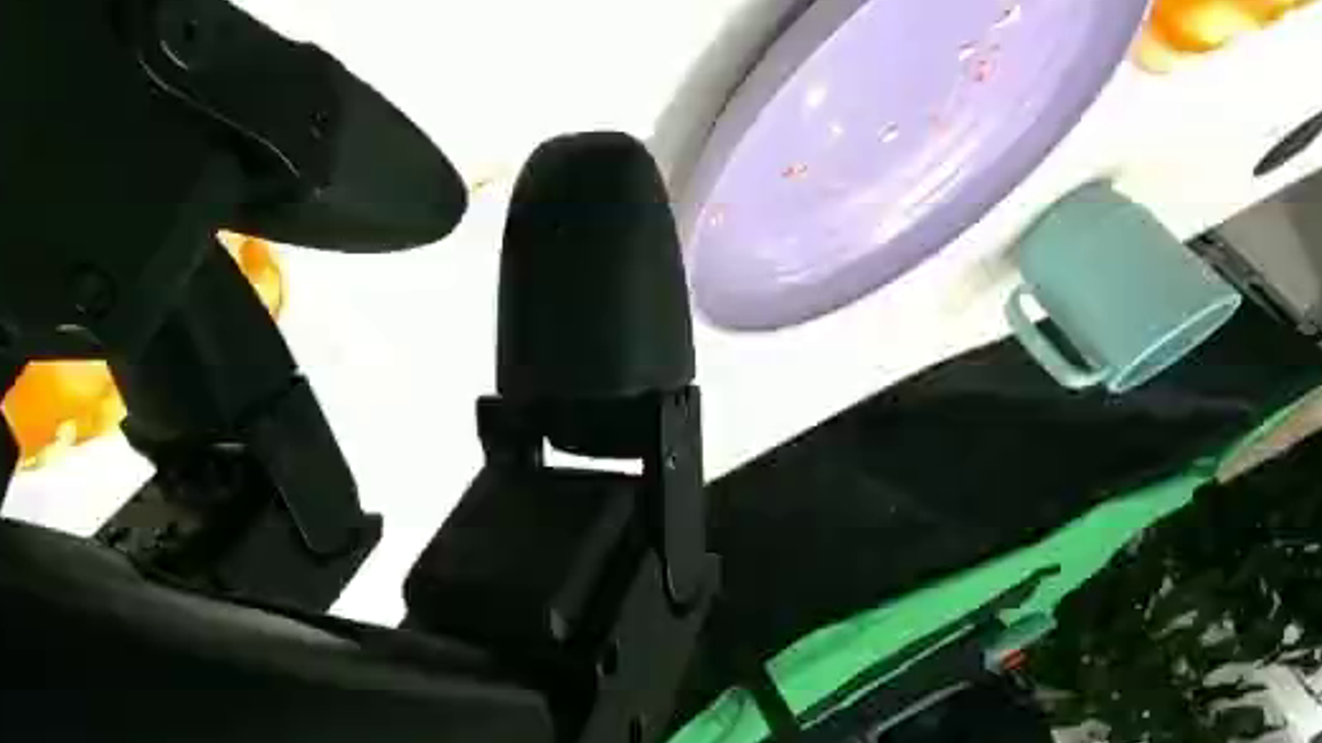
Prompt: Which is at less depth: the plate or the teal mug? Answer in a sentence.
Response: In this photo, of the plate and the teal mug, the one closer to the camera is the plate.

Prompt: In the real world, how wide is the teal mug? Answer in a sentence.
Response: The teal mug measures 115 mm across.

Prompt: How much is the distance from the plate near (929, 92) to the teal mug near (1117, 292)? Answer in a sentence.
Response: The estimated distance from the teal mug to the plate is 215 mm.

